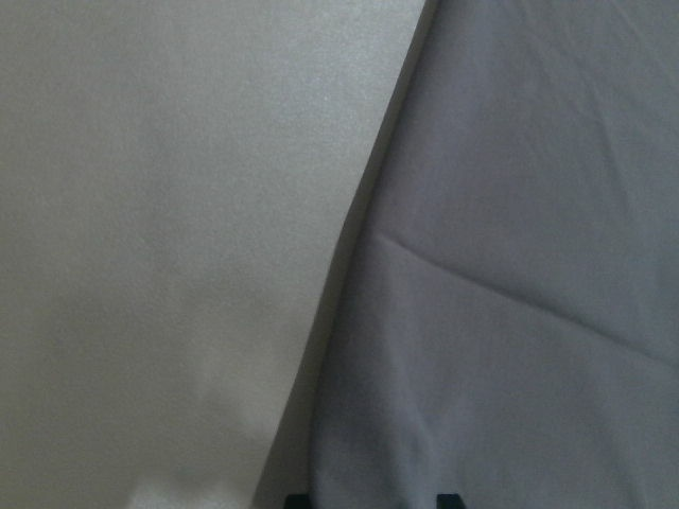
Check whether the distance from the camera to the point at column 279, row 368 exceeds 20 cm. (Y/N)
N

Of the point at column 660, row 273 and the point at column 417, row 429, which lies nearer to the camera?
The point at column 417, row 429

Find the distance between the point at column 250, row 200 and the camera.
14.8 cm

